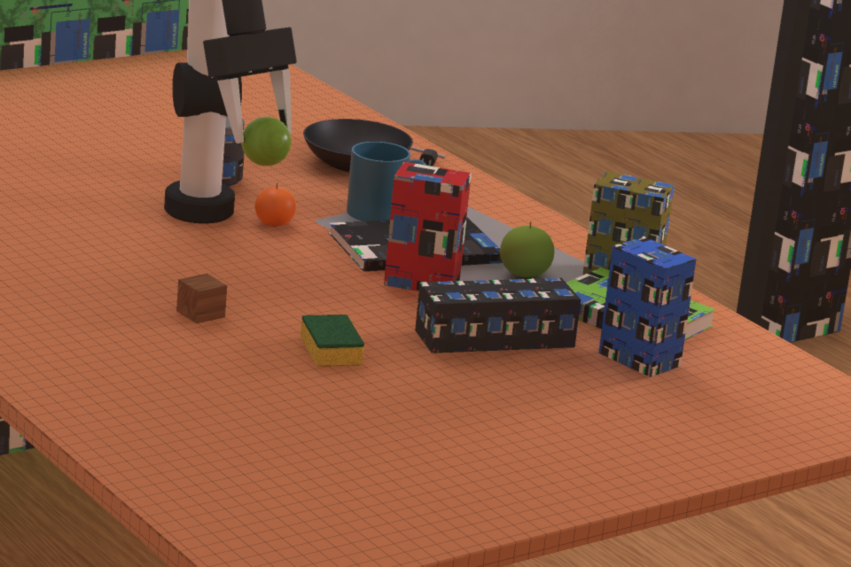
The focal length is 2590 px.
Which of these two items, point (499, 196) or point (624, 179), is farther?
point (499, 196)

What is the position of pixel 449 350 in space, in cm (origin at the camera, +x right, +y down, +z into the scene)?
(3.3, 9.2, 355.0)

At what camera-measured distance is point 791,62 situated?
529.8cm

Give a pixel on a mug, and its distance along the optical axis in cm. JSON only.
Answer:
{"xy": [374, 179], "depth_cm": 395.3}

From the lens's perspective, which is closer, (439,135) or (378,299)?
(378,299)

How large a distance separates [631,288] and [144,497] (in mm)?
803

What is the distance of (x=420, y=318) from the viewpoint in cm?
358.4

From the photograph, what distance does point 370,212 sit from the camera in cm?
397.4

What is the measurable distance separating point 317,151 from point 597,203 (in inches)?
22.00

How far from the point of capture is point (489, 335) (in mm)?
3560

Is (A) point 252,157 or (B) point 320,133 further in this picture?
(B) point 320,133

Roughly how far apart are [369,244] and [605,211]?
0.355 meters

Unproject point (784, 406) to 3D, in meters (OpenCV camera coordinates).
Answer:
(0.485, 0.166, 3.493)

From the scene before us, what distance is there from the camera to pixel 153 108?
4.379 m

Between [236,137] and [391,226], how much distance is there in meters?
0.293

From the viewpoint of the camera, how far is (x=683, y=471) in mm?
3277

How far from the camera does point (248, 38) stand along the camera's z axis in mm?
3528

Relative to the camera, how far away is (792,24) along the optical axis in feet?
17.271
